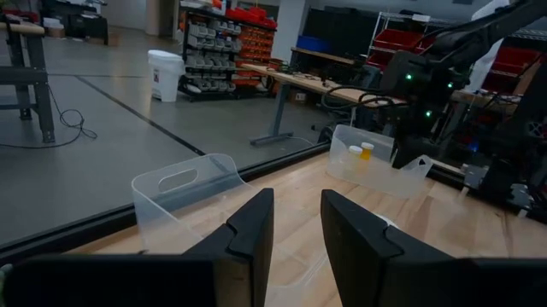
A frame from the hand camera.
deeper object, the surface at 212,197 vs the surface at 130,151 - the surface at 130,151
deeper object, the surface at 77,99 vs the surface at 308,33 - the surface at 308,33
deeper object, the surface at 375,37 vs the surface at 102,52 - the surface at 102,52
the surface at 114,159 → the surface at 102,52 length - 3.65 m
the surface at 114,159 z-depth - 2.02 m
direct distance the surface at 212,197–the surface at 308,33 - 4.54 m
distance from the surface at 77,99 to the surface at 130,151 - 1.42 m
